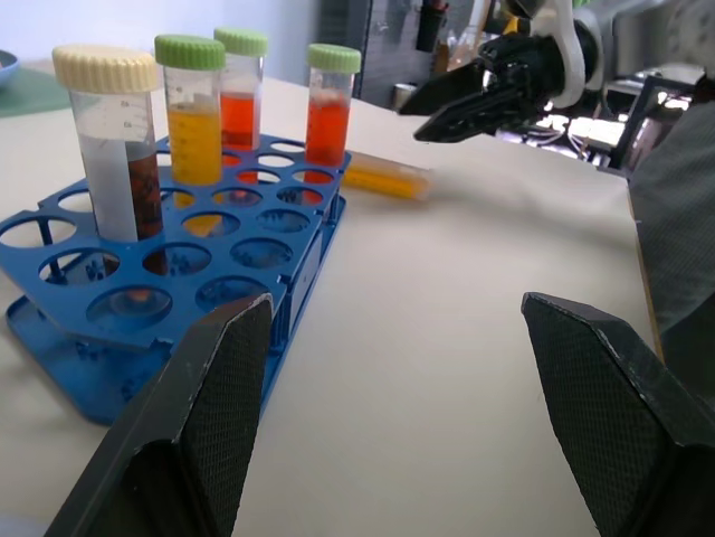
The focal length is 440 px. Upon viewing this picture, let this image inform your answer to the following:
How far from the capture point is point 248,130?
31.2cm

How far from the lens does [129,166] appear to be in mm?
178

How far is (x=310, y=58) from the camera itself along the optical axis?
0.284 m

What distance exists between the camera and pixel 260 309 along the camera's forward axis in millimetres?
97

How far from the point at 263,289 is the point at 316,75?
0.166 meters

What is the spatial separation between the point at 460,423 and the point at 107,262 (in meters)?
0.171

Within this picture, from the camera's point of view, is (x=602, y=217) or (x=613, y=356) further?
(x=602, y=217)

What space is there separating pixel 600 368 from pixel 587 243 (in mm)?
350

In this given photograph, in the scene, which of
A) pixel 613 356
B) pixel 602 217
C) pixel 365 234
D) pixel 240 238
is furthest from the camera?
pixel 602 217

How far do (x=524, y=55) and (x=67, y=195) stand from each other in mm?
321

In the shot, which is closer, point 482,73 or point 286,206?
point 286,206

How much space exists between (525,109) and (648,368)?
321mm

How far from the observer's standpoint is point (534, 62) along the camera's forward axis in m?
0.329

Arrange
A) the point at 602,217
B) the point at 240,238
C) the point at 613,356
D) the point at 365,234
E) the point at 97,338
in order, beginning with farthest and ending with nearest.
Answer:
the point at 602,217 → the point at 365,234 → the point at 240,238 → the point at 97,338 → the point at 613,356

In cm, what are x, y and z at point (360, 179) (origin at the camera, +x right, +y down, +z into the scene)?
(0.2, -8.1, 39.7)

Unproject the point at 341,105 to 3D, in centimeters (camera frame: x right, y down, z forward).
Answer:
(-1.1, -11.1, 29.8)

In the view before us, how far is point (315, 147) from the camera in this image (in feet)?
1.020

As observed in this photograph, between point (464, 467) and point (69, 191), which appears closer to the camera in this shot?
point (464, 467)

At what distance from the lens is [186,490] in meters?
0.060

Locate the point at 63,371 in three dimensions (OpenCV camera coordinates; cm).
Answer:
(-11.8, 4.1, 17.4)

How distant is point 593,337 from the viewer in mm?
73

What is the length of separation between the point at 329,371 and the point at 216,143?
0.147 metres

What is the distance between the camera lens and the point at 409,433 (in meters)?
0.184
